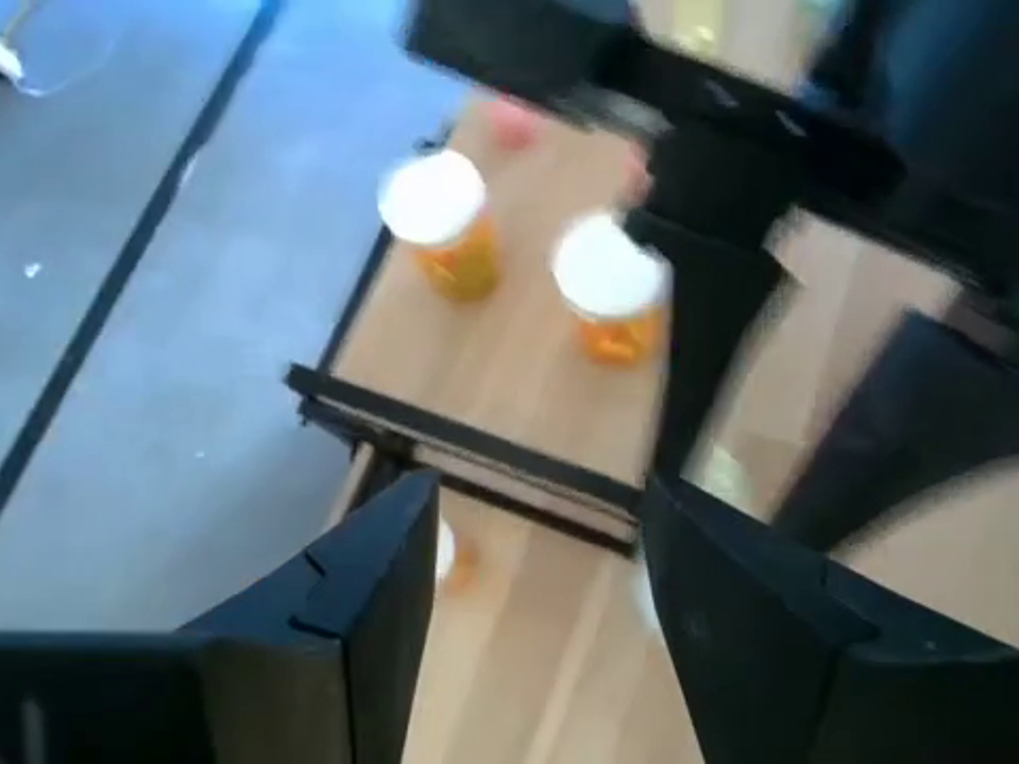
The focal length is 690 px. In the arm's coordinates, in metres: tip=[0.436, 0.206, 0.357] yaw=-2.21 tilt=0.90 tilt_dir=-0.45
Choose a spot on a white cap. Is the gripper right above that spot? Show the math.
White cap: at (429, 202)
Going straight down, the gripper lands at: (639, 709)
Offset right in the picture ≈ -0.062 m
Offset up in the picture ≈ 0.192 m
Picture right, in the arm's axes = (cos(yaw), sin(yaw)) = (cos(-2.21), sin(-2.21)) = (-0.597, -0.803)
Picture up, in the arm's axes = (-sin(yaw), cos(yaw)) = (0.803, -0.597)
Move = offset right × picture right + offset up × picture up = -0.062 × (-0.597, -0.803) + 0.192 × (0.803, -0.597) = (0.191, -0.065) m
New position = tip + move = (0.436, 0.206) + (0.191, -0.065) = (0.627, 0.141) m
Length of the move = √(0.191² + (-0.065)²) = 0.202 m
Lined up (within 0.02 m)? 0.202 ≥ 0.02, so no
